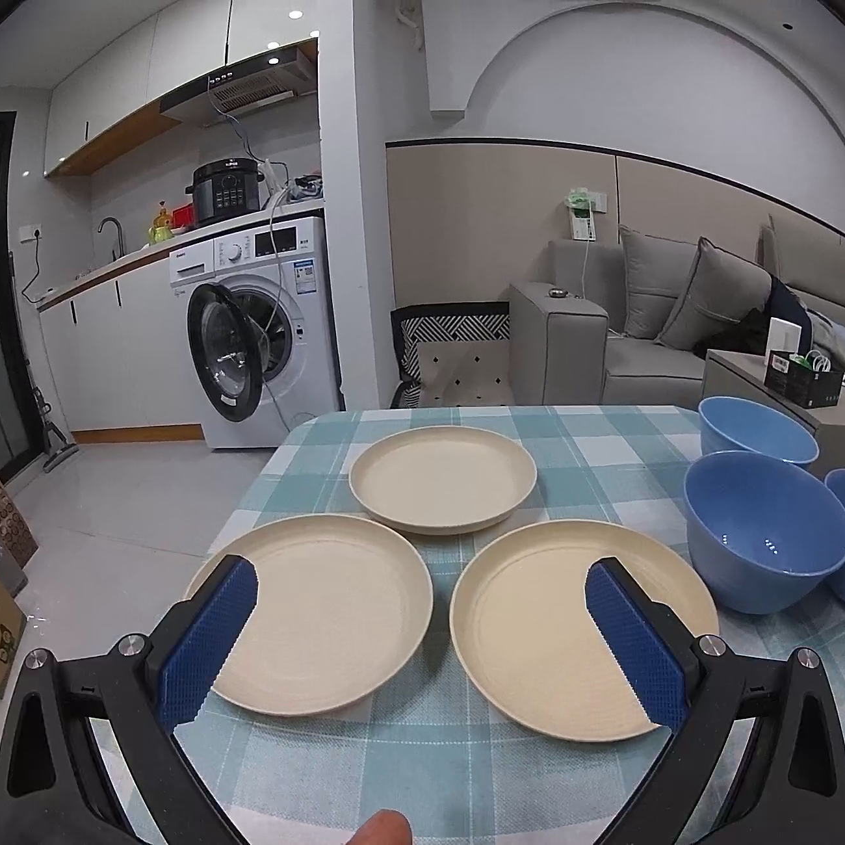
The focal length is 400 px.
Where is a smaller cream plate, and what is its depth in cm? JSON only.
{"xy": [437, 480], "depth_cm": 44.0}
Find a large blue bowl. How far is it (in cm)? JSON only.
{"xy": [733, 424], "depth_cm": 39.8}
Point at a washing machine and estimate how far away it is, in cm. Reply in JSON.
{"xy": [246, 329], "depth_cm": 103.4}
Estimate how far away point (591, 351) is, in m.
1.008
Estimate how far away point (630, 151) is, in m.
1.266
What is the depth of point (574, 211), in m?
1.402
